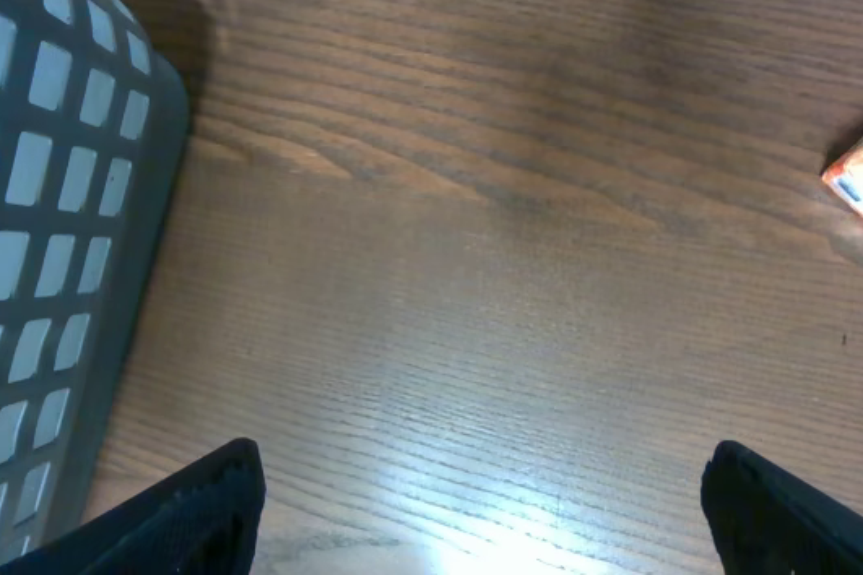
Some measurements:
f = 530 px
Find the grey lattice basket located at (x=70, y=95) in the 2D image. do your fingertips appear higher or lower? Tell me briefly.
The fingertips are lower in the 2D image.
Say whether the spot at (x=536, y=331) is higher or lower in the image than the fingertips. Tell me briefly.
In the image, the spot at (x=536, y=331) appears higher than the fingertips.
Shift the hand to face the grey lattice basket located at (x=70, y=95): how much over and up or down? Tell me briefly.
156 mm left and 50 mm up in the gripper frame.
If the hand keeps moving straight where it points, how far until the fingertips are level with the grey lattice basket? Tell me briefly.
139 mm in the pointing direction.
